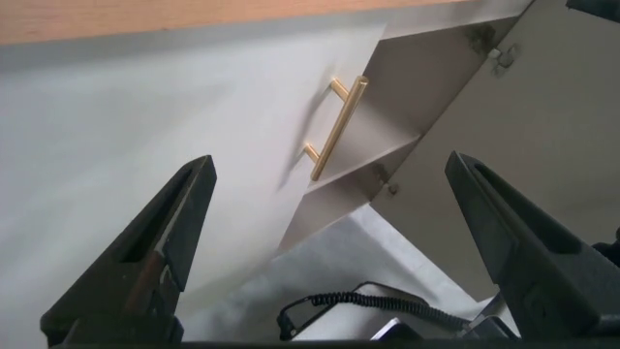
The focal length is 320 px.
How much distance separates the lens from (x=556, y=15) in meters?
0.482

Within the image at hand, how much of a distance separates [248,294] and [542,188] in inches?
27.60

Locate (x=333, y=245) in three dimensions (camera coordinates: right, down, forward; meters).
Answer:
(0.074, 0.207, 0.966)

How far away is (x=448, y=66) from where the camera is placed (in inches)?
24.88

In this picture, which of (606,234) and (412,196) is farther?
(412,196)

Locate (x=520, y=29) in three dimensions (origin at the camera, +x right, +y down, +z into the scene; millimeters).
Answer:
(353, -248, 521)

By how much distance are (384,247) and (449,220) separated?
0.920ft

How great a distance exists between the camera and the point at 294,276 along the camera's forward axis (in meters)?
0.876

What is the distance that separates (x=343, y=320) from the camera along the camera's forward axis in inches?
23.81

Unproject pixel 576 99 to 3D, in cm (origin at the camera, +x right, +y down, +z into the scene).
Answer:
(43.9, -12.9, 51.1)

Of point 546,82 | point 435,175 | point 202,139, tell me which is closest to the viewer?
point 202,139

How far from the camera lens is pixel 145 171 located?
9.87 inches

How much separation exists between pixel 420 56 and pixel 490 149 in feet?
0.794

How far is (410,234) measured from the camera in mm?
916

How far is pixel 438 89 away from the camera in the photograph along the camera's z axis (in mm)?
666

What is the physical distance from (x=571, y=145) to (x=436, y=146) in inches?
9.70

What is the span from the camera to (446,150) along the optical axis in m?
0.719

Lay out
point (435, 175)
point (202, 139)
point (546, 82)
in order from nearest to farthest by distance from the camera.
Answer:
point (202, 139) → point (546, 82) → point (435, 175)

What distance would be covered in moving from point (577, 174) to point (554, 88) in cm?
16.3

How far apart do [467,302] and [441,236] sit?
0.369 metres

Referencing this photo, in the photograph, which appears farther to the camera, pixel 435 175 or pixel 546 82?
pixel 435 175

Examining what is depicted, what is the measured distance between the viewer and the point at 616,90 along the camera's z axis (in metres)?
0.475

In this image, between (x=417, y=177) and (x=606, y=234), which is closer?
(x=606, y=234)
